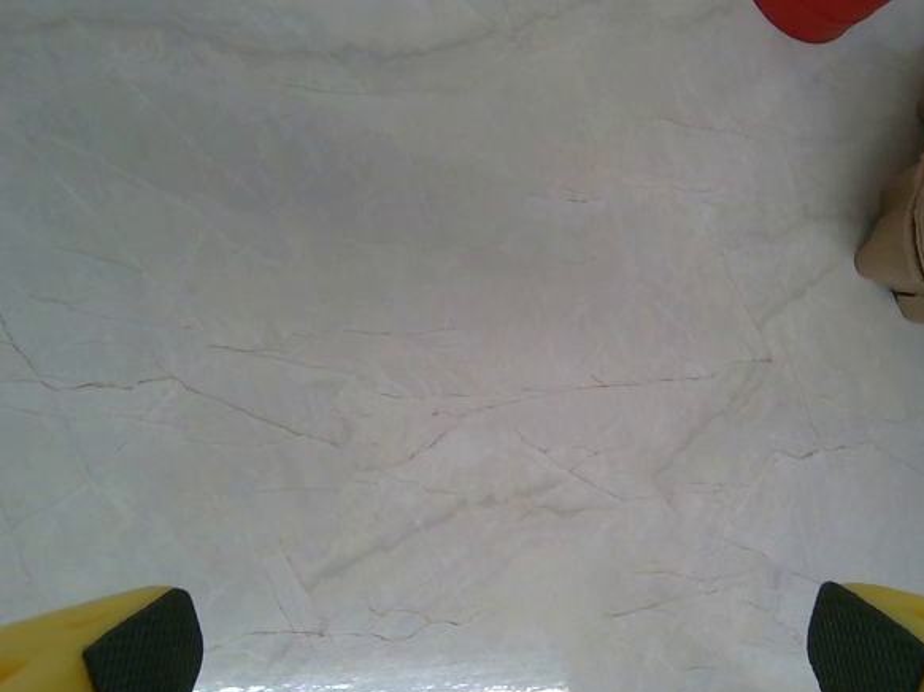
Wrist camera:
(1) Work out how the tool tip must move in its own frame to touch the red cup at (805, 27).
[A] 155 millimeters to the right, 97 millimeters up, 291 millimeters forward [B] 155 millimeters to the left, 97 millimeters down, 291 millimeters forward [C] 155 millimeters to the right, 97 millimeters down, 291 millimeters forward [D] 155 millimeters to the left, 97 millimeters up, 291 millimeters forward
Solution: [A]
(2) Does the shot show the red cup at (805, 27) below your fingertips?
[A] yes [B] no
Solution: [B]
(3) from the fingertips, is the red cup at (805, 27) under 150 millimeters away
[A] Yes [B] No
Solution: [B]
